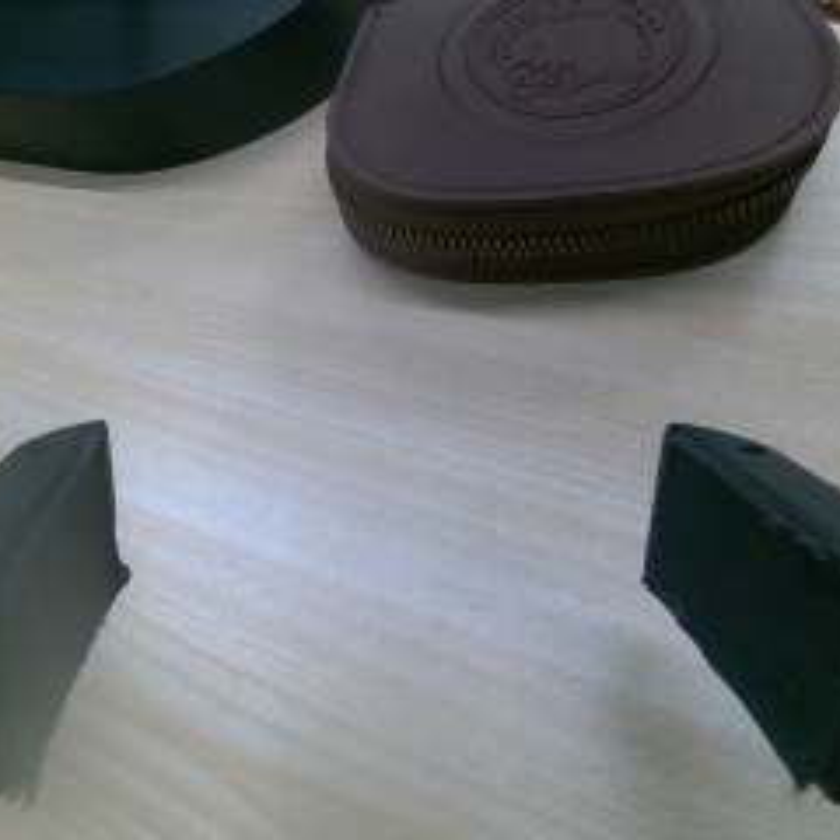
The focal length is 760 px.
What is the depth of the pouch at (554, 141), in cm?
15.4
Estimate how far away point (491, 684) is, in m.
0.13
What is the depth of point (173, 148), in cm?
22.5
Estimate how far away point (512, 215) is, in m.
0.16
